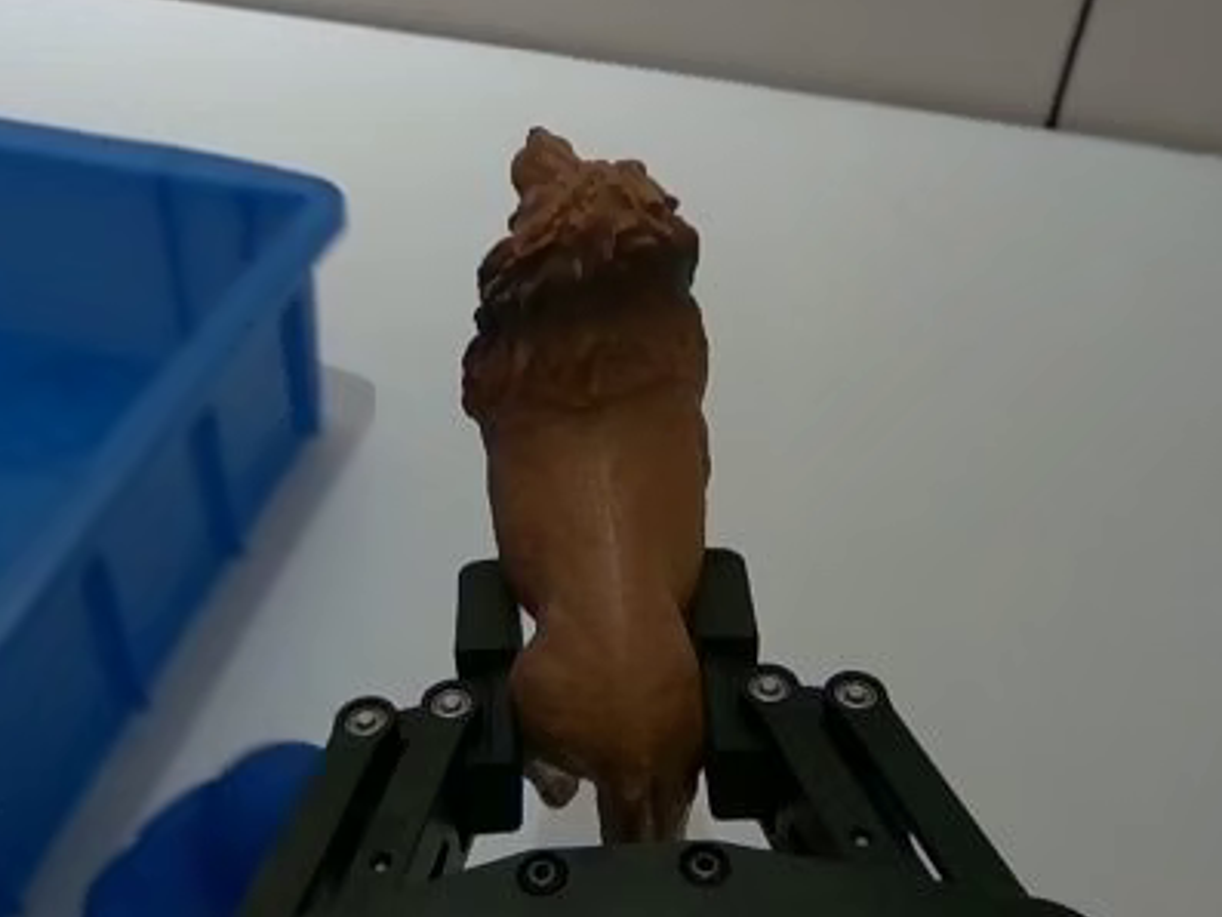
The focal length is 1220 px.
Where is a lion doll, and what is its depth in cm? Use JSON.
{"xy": [589, 423], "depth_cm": 16.1}
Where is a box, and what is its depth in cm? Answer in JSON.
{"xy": [53, 170], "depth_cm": 32.7}
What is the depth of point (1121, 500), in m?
0.349
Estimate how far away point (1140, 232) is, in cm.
45.9
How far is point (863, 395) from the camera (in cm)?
37.9
